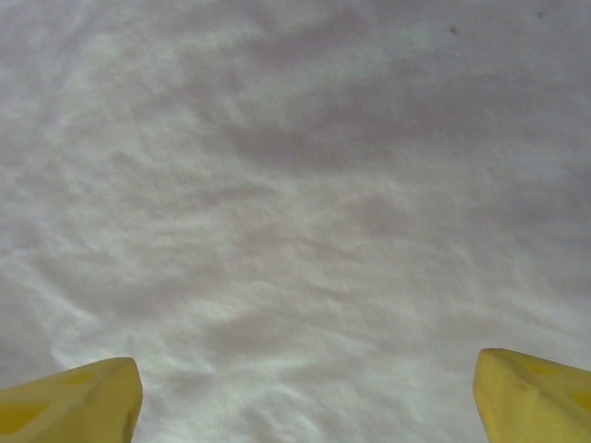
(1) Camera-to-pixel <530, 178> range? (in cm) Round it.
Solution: 12 cm
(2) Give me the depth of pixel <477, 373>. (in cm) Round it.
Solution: 9 cm
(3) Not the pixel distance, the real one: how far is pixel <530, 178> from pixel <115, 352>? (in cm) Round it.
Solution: 19 cm
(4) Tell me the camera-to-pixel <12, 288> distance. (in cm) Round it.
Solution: 22 cm
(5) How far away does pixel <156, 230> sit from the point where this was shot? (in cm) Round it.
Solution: 18 cm
